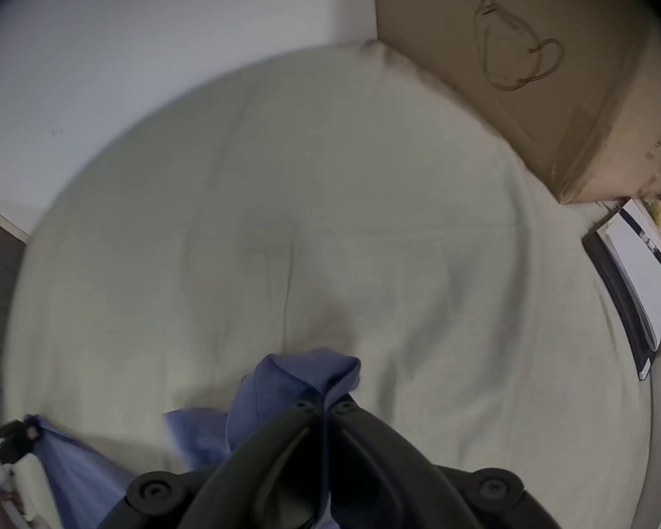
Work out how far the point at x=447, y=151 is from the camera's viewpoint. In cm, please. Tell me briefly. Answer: Seen from the camera, the point at x=447, y=151 lies at a depth of 21.0 cm.
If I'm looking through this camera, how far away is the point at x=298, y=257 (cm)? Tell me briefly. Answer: From where the picture was taken, the point at x=298, y=257 is about 17.2 cm away.
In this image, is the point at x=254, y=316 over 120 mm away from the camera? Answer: Yep.
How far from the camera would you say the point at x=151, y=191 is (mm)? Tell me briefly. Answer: From the lens, the point at x=151, y=191 is about 250 mm away.
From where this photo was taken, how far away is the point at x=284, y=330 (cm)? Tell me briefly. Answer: The point at x=284, y=330 sits 14.9 cm from the camera.
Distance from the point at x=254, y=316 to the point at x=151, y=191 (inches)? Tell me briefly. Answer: distance from the point at x=151, y=191 to the point at x=254, y=316 is roughly 9.5 in
